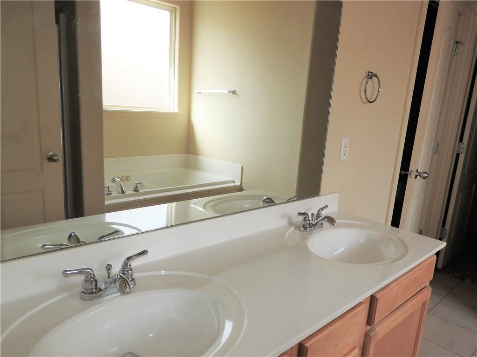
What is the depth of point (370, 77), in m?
1.72
